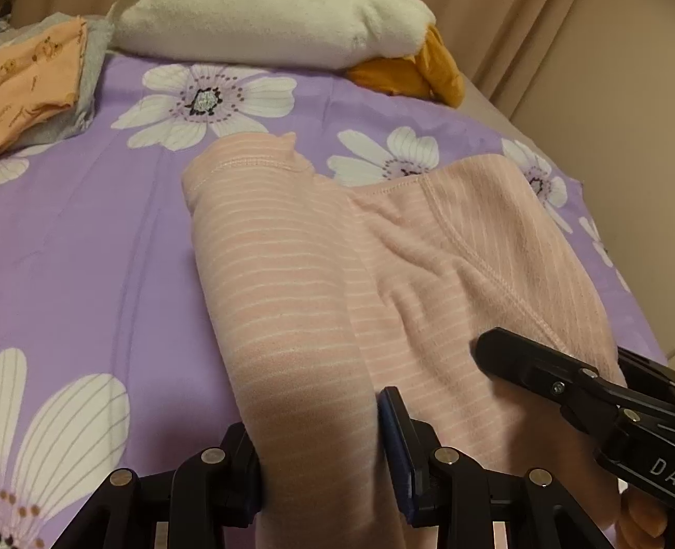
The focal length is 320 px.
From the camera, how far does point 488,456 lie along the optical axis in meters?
0.112

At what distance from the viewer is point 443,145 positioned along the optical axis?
0.470 metres

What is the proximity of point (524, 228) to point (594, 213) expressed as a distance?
1.157 metres

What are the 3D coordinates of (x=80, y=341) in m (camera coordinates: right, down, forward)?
(-0.150, 0.034, 0.139)

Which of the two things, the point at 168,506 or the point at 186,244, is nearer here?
the point at 168,506

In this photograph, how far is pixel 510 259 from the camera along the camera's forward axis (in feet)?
0.474

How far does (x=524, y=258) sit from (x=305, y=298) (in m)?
0.111

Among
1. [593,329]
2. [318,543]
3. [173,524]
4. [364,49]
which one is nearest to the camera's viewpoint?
[173,524]

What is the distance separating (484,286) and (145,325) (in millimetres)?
186

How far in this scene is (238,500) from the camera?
0.198 ft

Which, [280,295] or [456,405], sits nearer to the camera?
[280,295]

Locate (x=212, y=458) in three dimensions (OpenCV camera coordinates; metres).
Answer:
(-0.033, 0.048, 0.069)

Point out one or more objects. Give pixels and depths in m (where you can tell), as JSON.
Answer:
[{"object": "pink striped garment", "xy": [284, 280], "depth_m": 0.103}, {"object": "purple flowered bedsheet", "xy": [50, 270]}, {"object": "white plush toy", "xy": [263, 10]}]

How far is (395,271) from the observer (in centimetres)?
15.9

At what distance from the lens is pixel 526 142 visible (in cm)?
69.9

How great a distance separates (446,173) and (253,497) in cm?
19.5

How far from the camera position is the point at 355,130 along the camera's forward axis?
429 millimetres

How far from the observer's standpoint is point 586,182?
0.921 m
